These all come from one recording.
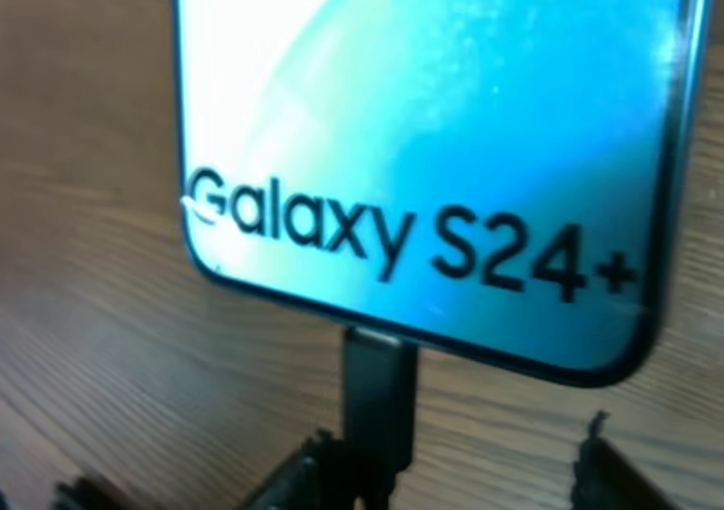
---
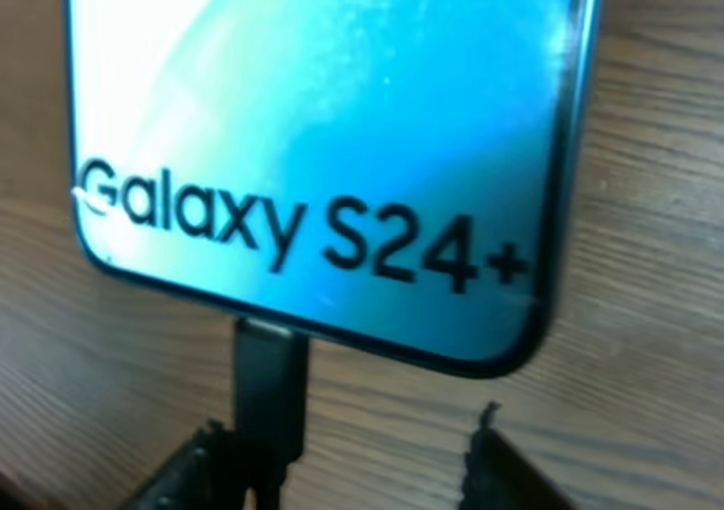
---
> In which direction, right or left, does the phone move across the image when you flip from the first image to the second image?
left
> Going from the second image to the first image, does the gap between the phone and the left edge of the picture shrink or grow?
grow
